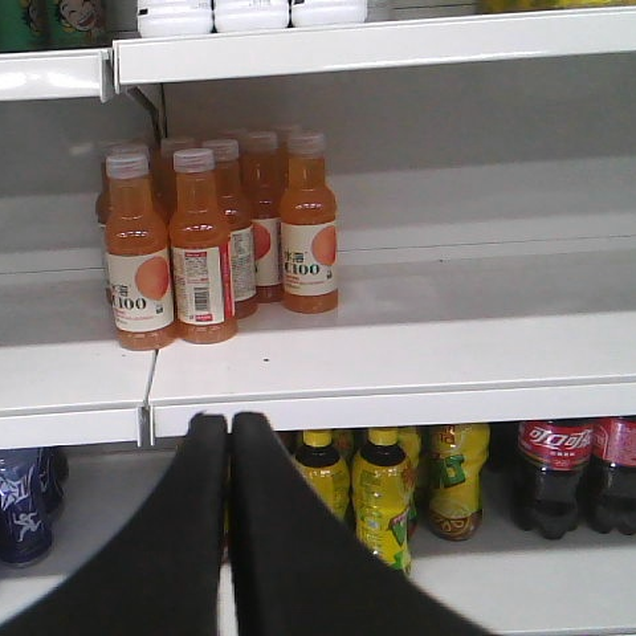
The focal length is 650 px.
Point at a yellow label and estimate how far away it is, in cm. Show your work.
Position in the image: (379, 486)
Edge pixels: (356, 513), (408, 514)
Apparent size = √((408 − 356)² + (514 − 513)²) = 52 px
True size ≈ 5.4 cm
Depth = focal length × true size / apparent size = 650 × 5.4 / 52 = 67.5 cm
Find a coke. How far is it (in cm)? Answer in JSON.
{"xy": [553, 447], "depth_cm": 75.3}
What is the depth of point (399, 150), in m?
0.844
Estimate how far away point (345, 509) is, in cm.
71.9
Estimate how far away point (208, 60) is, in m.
0.469
